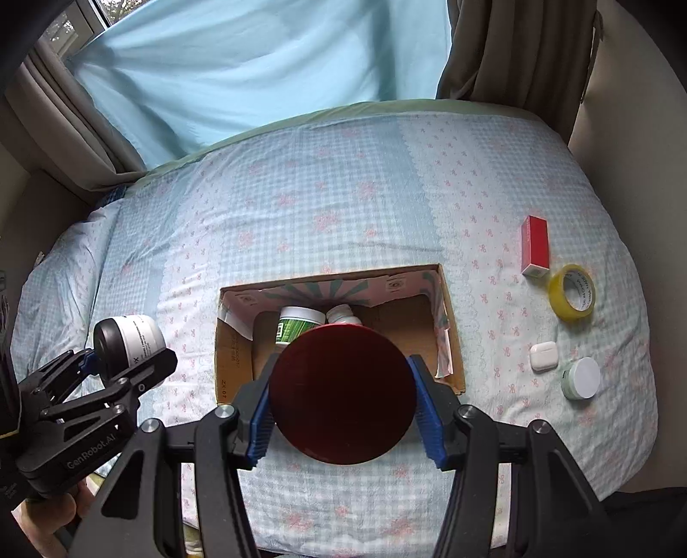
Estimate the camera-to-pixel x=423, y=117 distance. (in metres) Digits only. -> 0.535
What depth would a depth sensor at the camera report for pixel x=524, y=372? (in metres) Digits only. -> 0.333
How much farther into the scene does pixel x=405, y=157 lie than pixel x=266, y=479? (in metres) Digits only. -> 0.166
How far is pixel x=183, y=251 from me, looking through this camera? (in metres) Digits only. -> 0.528
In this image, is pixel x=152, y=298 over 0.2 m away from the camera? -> yes
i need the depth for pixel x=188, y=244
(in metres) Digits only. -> 0.530
